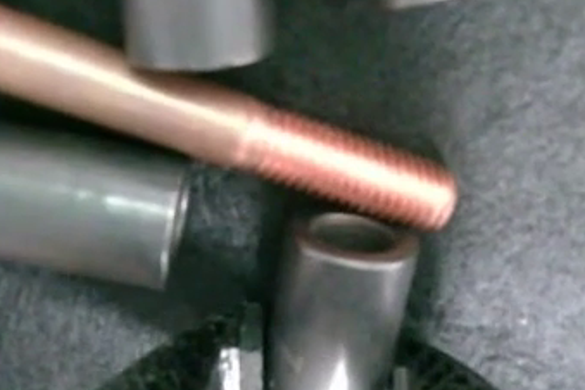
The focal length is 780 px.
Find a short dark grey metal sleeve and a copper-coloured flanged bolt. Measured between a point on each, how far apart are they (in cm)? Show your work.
Short dark grey metal sleeve: at (332, 332), depth ≈ 11.8 cm
Copper-coloured flanged bolt: at (135, 90), depth ≈ 11.8 cm
Gap across the image ≈ 4.7 cm
Depth gap = 11.8 − 11.8 = 0.0 cm
Distance = √(gap across the image² + depth gap²) = √(4.7² + 0.0²) = 4.7 cm
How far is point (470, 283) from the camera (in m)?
0.143
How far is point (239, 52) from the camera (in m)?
0.112
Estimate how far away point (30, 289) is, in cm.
14.7
